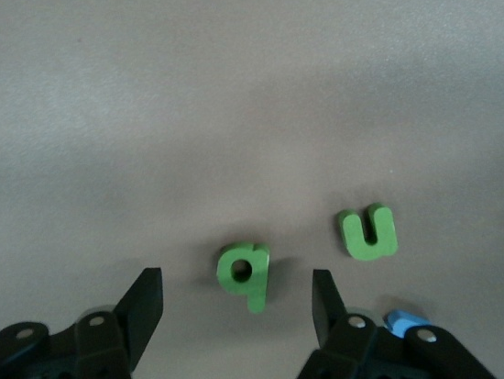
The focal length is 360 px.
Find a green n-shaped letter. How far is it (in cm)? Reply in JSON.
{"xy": [378, 243], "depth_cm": 16.1}
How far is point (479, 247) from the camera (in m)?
0.170
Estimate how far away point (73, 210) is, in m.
0.168
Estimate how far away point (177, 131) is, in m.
0.162
